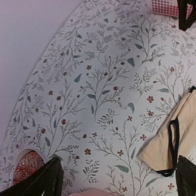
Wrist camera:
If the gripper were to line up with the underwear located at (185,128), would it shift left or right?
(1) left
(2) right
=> 2
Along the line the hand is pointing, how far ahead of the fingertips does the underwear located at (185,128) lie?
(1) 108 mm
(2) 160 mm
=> 2
